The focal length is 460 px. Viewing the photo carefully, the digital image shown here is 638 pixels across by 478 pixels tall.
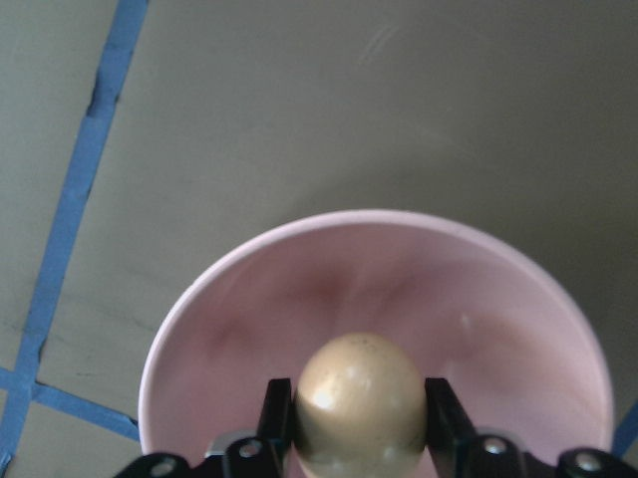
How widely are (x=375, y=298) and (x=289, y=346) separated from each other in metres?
0.037

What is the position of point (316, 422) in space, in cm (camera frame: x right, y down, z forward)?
(-0.2, 5.4, 13.4)

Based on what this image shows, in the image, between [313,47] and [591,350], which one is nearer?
[591,350]

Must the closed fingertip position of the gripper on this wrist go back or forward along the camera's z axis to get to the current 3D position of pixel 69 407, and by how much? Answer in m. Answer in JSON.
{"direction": "forward", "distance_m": 0.040}

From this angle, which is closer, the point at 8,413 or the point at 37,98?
the point at 37,98

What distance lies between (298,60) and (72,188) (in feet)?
0.323

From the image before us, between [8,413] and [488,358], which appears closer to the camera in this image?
[488,358]

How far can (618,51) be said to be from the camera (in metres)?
0.153

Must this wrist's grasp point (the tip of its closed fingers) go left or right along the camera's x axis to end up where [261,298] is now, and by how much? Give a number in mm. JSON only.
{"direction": "left", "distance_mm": 33}

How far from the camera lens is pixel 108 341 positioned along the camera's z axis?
0.191 meters

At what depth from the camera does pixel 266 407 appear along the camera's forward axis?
0.135 m

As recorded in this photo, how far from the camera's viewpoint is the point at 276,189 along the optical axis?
169mm

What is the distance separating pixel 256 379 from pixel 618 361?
5.58 inches

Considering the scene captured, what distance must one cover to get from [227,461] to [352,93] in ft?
0.394

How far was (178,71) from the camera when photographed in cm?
16.3

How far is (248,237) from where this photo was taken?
0.175 metres

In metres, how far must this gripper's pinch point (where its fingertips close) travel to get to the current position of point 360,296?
0.038

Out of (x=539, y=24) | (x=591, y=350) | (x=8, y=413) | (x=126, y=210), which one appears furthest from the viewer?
(x=8, y=413)

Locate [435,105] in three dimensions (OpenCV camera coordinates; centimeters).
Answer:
(3.9, -4.6, 16.0)

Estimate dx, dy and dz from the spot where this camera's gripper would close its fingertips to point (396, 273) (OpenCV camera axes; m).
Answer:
(0.014, -0.046, 0.001)

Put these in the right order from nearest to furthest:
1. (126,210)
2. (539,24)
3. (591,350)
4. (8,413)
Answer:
(591,350) → (539,24) → (126,210) → (8,413)

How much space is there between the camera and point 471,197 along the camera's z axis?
167 millimetres

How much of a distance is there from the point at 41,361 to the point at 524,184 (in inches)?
8.16

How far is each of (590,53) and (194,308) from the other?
0.152 meters

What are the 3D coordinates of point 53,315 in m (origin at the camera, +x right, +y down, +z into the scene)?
(-0.111, 0.032, 0.189)

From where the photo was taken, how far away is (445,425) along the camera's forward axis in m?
0.128

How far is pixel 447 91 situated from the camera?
15.9cm
